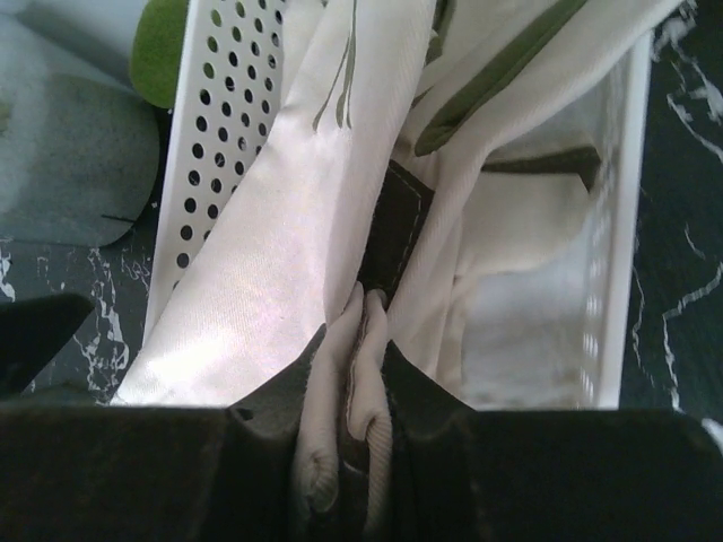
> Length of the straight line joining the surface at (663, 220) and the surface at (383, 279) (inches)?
5.9 inches
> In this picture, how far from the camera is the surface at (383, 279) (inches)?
5.5 inches
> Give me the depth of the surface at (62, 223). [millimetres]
315 millimetres
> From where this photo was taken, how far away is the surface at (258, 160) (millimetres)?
198 millimetres
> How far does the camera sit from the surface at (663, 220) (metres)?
0.204 metres
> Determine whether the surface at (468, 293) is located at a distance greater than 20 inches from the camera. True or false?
False
